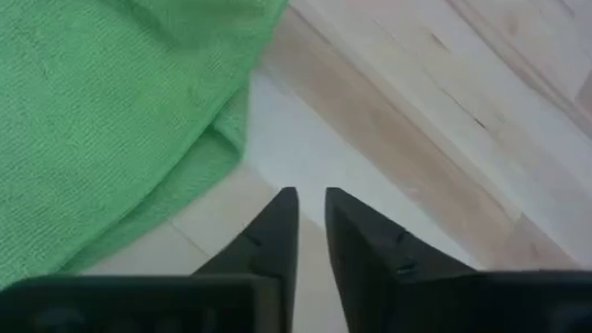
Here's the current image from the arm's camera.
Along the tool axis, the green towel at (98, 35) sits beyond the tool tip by 7.5 centimetres.
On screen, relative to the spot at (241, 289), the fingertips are higher.
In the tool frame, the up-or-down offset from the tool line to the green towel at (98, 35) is 4.3 centimetres up.
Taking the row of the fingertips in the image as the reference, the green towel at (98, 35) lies above it.
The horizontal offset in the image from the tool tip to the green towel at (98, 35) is 9.4 centimetres left.
